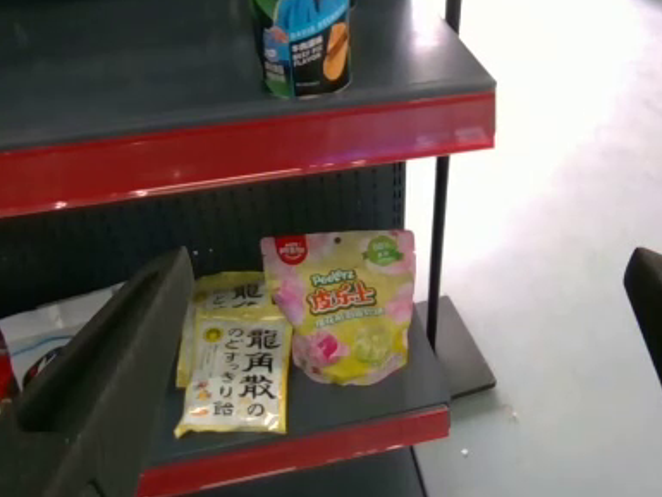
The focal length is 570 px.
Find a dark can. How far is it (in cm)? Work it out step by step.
Pixel: (301, 4)
Endpoints: (255, 37), (349, 37)
Apparent size = 349 − 255 = 94 px
Actual size ≈ 6.3 cm
Distance = focal length × actual size / apparent size = 570 × 6.3 / 94 = 38.2 cm
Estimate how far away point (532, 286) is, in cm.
169.0
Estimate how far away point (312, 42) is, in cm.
36.8
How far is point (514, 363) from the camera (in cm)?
149.4
